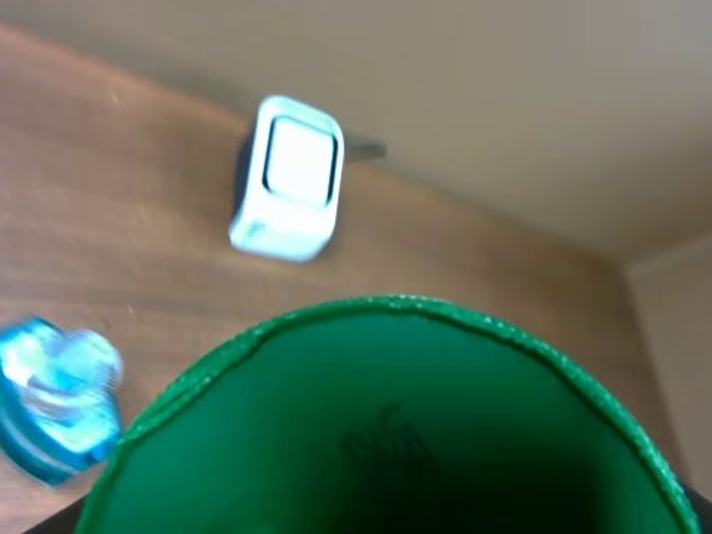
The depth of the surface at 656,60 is 48.7 cm.
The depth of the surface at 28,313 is 35.5 cm.
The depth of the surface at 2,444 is 31.3 cm.
